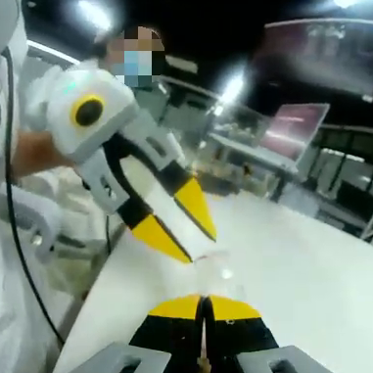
**Question:** Relative to the camera, is the white table at [343, 319] farther off than pixel [79, 102]? Return a boolean.
**Answer:** True

**Question:** What's the distance from my viewpoint to pixel [290, 126], in centimetres?
**Answer:** 66.6

**Question:** Looking at this photo, what's the depth of pixel [319, 167], in centimetres?
**Answer:** 351.1

**Question:** Which one is deeper in the image, pixel [207, 77] or pixel [246, 322]?
**Answer:** pixel [207, 77]

**Question:** In this picture, how far from the camera is pixel [127, 291], in centimetres?
**Answer:** 13.8

**Question:** What depth would a depth sensor at the camera report for pixel [171, 72], in centimetres?
**Answer:** 367.0

**Question:** Can you measure pixel [127, 291] to the white table at [343, 319], in centimetres?
**Answer:** 25.8

**Question:** Tell me how far it is between pixel [171, 72] and pixel [319, 167]. [centimetres]
**Answer:** 348.1

